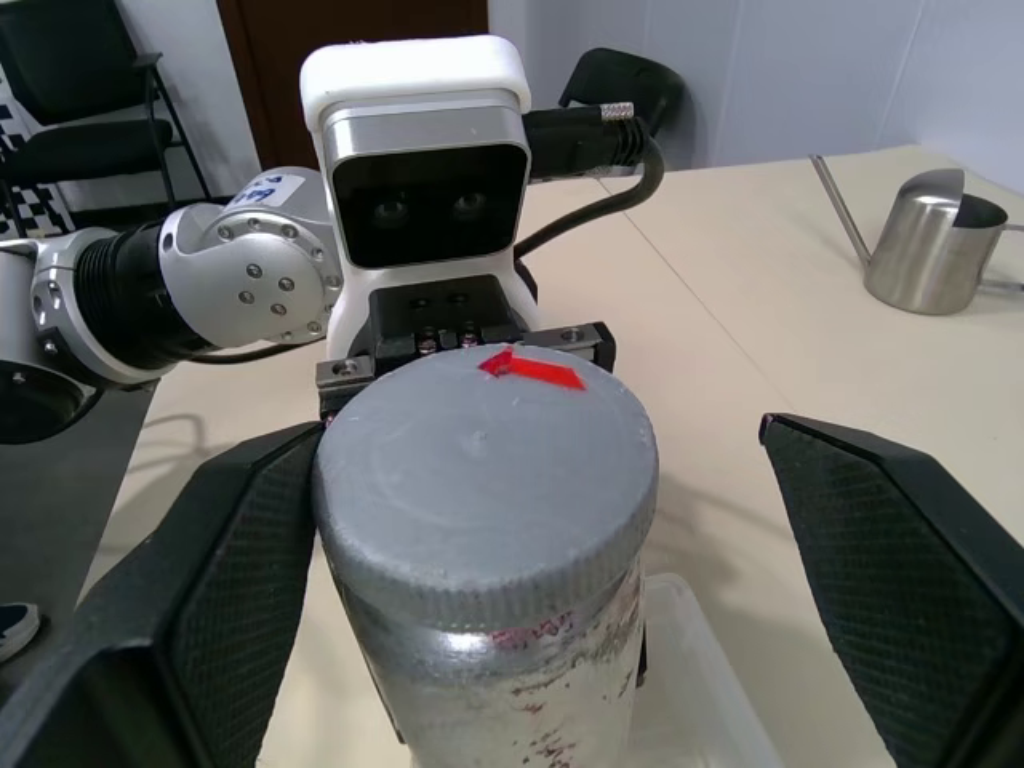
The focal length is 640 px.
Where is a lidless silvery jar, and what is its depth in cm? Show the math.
Pixel: (485, 503)
Endpoints: (328, 557), (637, 557)
Size in pixels = 637 − 328 = 309 px
Real size ≈ 4.0 cm
Distance from the camera = focal length × real size / size in pixels = 640 × 4.0 / 309 = 8.3 cm
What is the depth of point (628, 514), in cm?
8.1
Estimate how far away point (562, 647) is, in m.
0.082
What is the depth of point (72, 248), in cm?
25.1
